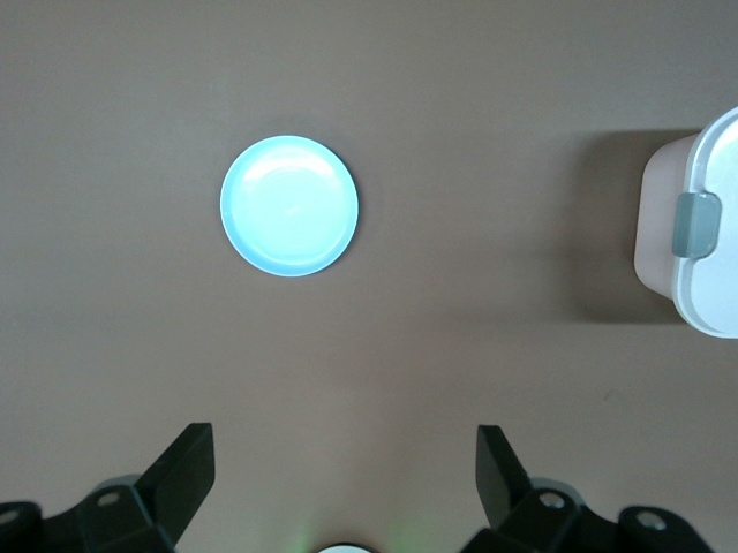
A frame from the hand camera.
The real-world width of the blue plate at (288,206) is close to 18.7 centimetres.
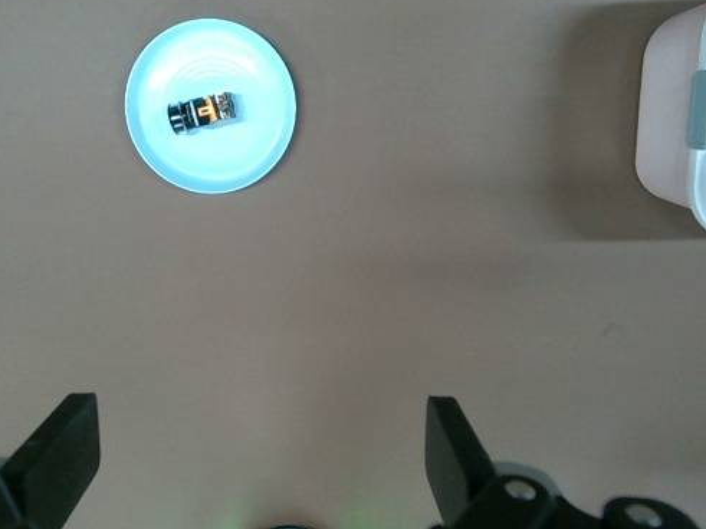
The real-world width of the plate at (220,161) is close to 18.6 centimetres.
